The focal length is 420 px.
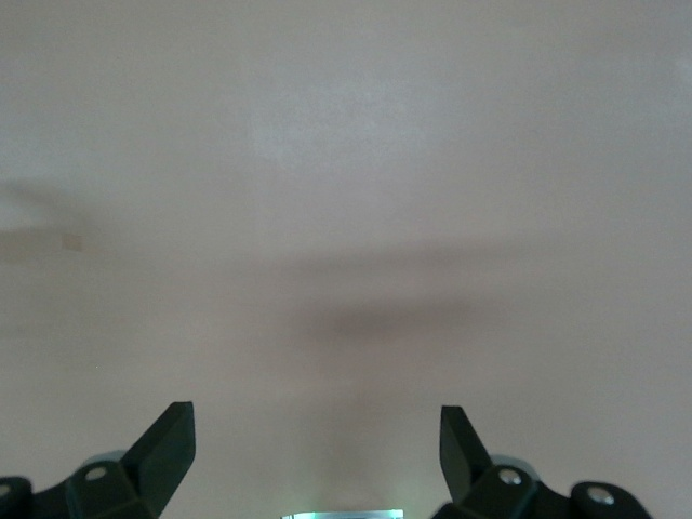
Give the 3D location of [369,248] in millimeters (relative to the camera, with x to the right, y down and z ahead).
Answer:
(28, -18, 582)

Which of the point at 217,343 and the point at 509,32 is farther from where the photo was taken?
the point at 217,343

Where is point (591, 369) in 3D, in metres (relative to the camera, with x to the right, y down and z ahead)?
(0.356, 0.158, 0.608)

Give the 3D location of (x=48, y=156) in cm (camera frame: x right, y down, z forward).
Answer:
(-41.5, -14.5, 57.1)

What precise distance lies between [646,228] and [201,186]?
0.61m

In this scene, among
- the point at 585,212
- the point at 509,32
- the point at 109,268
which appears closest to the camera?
the point at 509,32

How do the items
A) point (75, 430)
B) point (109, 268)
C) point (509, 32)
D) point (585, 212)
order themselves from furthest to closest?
1. point (75, 430)
2. point (109, 268)
3. point (585, 212)
4. point (509, 32)

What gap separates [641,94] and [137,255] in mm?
711

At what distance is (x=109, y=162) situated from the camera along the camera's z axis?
570 millimetres

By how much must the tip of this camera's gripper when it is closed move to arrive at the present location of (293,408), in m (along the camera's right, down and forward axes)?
(-0.073, 0.164, 0.472)

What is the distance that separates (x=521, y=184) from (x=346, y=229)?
0.24 m

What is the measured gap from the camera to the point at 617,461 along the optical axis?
25.02 inches

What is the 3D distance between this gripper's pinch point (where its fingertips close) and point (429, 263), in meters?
0.44

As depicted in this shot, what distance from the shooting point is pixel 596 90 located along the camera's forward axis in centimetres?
53.2

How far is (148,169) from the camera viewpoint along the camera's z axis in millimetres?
571

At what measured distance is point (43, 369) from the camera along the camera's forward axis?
63.6cm

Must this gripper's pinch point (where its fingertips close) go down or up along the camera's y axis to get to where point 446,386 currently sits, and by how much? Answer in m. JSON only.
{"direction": "down", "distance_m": 0.127}

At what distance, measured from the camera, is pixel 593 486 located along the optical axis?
0.331 ft

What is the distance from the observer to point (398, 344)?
60.9 cm

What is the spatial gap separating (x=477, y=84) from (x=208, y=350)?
527mm

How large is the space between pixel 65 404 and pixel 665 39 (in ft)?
3.23

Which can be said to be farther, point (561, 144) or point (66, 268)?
point (66, 268)

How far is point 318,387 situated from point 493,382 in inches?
10.24

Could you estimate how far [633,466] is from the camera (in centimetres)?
63.7

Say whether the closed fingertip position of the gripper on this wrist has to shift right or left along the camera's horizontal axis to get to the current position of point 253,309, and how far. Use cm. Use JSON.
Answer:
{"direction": "left", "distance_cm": 12.7}

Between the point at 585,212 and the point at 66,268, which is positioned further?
the point at 66,268

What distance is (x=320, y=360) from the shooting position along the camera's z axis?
61.8cm
